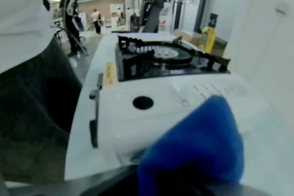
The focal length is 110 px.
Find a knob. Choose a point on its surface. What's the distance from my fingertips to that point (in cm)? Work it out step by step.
Where the fingertips would meet: at (143, 161), depth ≈ 10.7 cm
Knob: at (142, 102), depth ≈ 11.3 cm
Ahead = object depth - fingertip depth = 11.3 - 10.7 = 0.6 cm
Right of the fingertips ≈ -0.1 cm
Down from the fingertips ≈ -6.2 cm
Straight-line distance = √(ahead² + right² + down²) = √(0.6² + (-0.1)² + (-6.2)²) = 6.2 cm
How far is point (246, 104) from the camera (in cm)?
11.8
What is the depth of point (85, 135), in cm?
16.4
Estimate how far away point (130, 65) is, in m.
0.150
